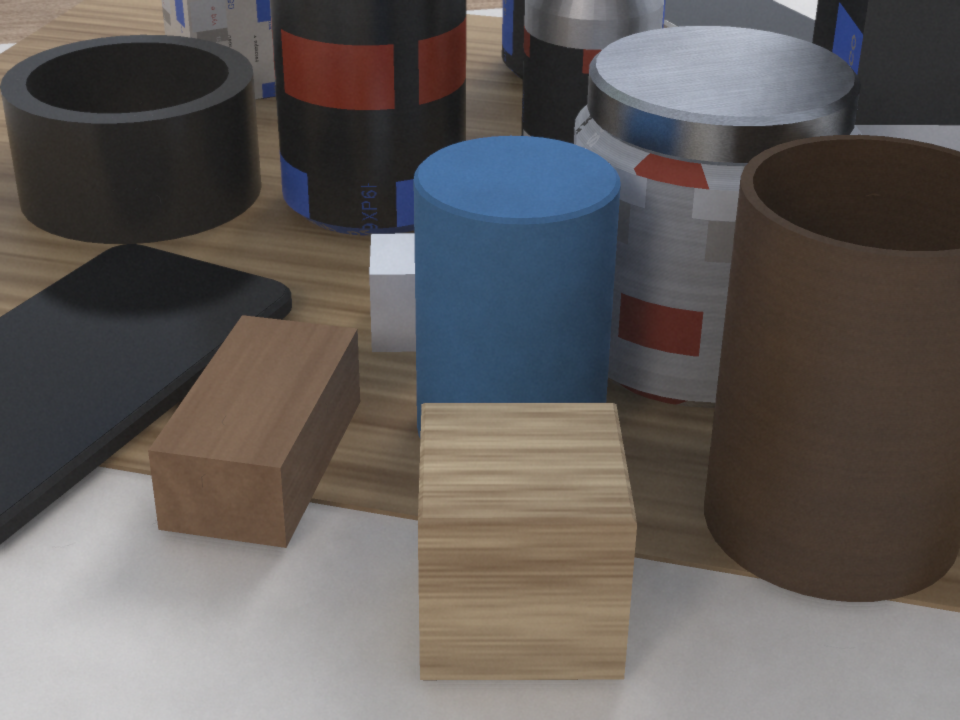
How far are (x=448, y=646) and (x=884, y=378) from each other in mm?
120

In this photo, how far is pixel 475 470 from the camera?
0.346 meters

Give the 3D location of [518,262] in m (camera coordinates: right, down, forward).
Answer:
(0.010, -0.026, 0.385)

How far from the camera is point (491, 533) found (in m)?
0.332

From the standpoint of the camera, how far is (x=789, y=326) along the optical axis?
0.349 m

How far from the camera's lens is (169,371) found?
457 mm

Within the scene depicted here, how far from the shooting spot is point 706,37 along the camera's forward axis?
46.2 centimetres

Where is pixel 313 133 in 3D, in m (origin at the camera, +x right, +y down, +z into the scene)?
(-0.060, -0.082, 0.534)

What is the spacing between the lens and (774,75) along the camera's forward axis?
43.4cm

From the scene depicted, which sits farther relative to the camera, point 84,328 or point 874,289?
point 84,328

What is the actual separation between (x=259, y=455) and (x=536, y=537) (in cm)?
9.1

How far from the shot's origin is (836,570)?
37.5 cm

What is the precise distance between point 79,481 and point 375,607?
0.103 meters

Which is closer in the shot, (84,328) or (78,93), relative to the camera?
(84,328)

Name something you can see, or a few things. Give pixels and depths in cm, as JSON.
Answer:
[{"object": "cube", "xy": [524, 542], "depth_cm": 33.3}, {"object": "mug", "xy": [841, 370], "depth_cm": 34.6}]

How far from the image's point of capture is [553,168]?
0.407m

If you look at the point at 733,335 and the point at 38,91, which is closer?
the point at 733,335

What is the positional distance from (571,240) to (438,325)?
0.152 feet
